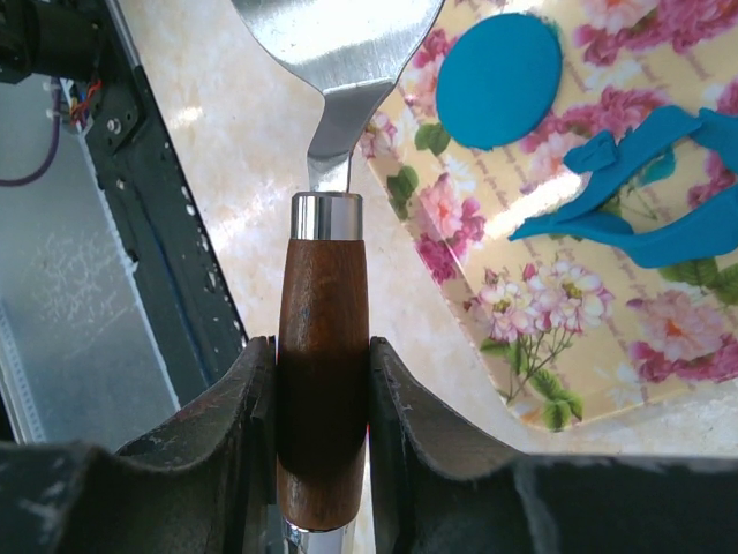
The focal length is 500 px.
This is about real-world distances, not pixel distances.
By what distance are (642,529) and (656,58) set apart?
0.798ft

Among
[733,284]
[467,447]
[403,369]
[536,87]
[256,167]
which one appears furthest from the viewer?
[256,167]

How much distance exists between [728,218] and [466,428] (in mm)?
182

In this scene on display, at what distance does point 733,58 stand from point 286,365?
8.51 inches

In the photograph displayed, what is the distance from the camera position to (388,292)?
12.65 inches

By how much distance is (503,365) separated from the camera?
27.5 cm

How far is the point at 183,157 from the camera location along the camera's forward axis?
1.379 ft

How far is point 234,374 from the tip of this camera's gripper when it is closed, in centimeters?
4.3

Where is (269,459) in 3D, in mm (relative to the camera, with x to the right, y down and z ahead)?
(-20, 36, 97)

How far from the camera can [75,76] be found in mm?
447

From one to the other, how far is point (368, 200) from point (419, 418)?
0.245 meters

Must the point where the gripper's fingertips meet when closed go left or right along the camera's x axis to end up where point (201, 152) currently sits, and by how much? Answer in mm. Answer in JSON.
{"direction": "left", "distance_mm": 126}

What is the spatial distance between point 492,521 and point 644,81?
23.9 centimetres

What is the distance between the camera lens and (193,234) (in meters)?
0.425

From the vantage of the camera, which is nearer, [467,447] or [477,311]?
[467,447]

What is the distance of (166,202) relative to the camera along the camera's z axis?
43.8 cm

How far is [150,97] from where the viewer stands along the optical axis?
434 millimetres

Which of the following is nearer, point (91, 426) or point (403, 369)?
point (403, 369)

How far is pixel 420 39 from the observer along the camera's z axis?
12.4cm

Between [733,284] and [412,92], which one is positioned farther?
[412,92]

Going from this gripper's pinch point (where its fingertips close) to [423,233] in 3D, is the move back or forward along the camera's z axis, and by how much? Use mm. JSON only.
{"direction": "forward", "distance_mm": 141}

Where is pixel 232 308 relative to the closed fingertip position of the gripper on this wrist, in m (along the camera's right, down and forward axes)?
(-0.101, 0.005, 0.262)

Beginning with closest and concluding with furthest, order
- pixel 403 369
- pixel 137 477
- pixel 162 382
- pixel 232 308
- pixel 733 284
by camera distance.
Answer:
pixel 137 477, pixel 403 369, pixel 733 284, pixel 232 308, pixel 162 382

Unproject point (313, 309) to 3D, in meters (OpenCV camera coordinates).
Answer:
(-0.014, 0.008, 0.124)

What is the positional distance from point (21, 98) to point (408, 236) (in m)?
0.544

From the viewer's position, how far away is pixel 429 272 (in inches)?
11.15

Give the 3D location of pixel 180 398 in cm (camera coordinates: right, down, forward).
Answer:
(-17.9, 11.5, 46.1)
